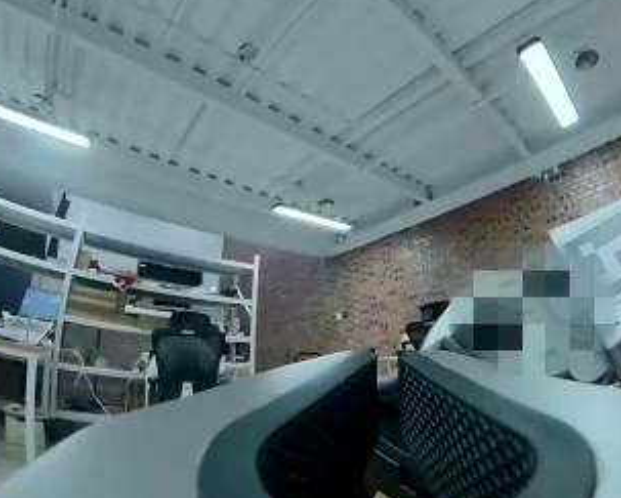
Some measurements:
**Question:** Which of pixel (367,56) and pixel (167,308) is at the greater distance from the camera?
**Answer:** pixel (167,308)

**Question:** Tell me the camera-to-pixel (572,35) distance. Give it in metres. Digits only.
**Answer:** 1.49

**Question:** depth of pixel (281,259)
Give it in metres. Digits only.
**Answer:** 6.12

